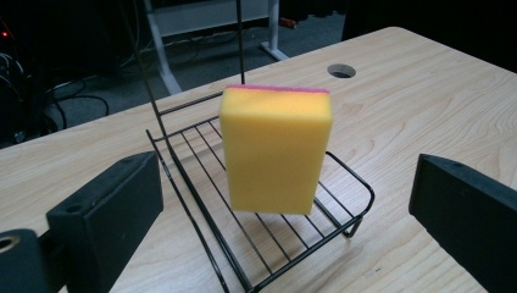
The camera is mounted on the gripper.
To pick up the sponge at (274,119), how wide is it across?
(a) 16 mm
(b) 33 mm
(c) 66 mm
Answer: c
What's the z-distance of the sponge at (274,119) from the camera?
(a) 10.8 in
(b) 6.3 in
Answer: b
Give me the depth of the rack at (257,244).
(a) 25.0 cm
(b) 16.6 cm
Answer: a
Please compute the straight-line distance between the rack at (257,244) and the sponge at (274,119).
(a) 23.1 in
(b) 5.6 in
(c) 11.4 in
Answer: b
